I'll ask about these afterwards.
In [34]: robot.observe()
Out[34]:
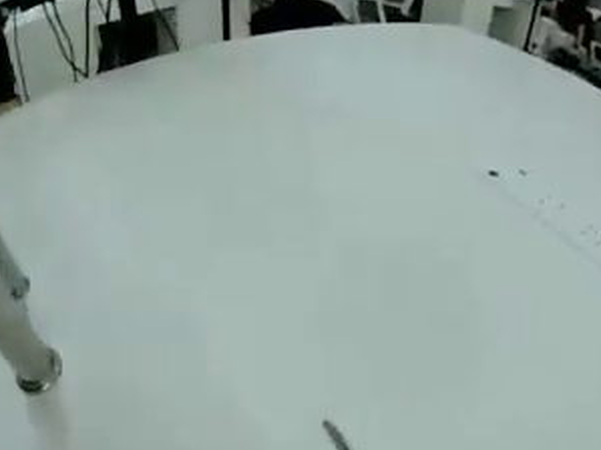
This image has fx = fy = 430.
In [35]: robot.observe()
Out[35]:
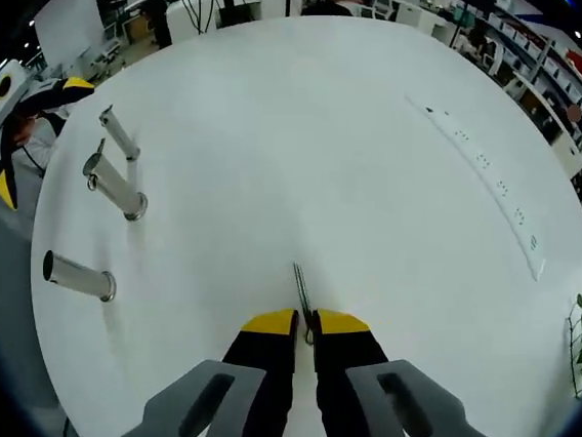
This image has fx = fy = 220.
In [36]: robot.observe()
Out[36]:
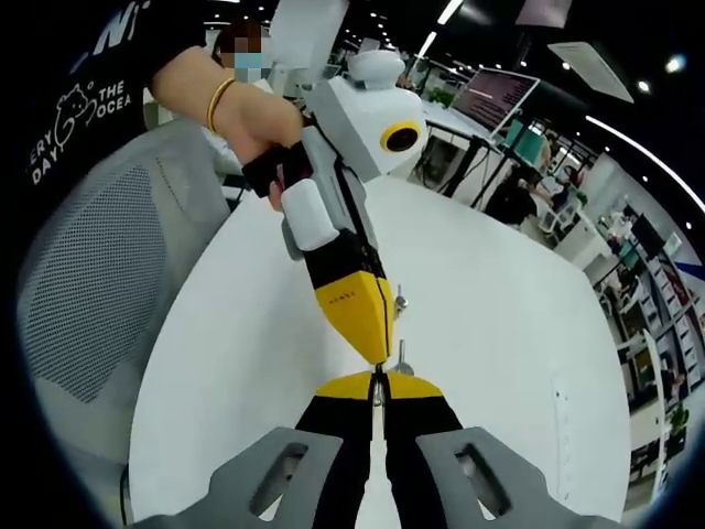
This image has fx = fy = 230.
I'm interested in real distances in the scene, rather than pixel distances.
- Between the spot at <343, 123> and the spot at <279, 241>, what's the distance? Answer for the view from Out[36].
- 217 mm
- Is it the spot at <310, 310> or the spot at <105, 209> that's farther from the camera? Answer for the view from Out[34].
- the spot at <105, 209>
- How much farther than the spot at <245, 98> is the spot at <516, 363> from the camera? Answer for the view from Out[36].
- 172 mm
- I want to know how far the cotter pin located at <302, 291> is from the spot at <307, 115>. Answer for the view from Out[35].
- 161 mm
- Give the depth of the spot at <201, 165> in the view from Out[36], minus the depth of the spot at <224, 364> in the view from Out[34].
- 58 mm
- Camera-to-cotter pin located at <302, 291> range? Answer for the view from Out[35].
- 129 mm
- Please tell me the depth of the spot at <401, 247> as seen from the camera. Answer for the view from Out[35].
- 141 mm
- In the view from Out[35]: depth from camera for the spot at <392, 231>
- 146 mm
